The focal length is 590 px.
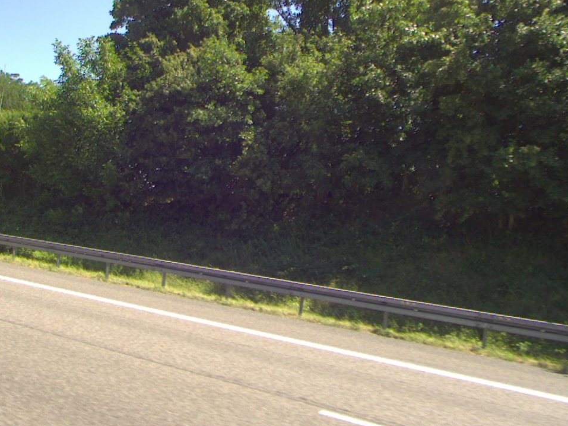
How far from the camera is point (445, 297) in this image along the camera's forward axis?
16533 millimetres

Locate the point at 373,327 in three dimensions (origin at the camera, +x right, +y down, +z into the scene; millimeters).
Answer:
(1985, 2510, 13698)

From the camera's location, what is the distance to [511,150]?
53.6 feet

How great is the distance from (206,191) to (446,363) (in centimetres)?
1213

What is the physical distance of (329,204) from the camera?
22377 millimetres

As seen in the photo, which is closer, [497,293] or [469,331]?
[469,331]

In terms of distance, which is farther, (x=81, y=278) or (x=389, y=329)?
(x=81, y=278)

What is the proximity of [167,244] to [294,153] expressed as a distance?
6.04 meters

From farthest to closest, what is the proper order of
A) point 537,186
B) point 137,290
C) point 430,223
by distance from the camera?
point 430,223
point 537,186
point 137,290

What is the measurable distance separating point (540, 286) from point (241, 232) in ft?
30.2

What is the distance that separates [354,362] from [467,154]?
10.0 meters

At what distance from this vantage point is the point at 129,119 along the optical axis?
71.9 feet

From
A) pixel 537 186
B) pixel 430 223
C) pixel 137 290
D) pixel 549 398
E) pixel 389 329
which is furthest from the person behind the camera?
pixel 430 223

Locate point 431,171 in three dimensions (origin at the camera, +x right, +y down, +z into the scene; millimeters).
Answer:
(5098, -1382, 21767)

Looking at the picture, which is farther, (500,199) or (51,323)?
(500,199)

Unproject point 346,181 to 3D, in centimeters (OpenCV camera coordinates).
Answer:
(185, -92, 1843)

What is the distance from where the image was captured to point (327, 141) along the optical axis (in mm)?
20028

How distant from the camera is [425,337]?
500 inches

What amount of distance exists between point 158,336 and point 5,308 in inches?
106

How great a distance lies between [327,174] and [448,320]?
7.63m

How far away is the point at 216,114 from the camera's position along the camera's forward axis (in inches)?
785

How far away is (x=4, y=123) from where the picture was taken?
25478mm

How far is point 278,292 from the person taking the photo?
45.9 ft
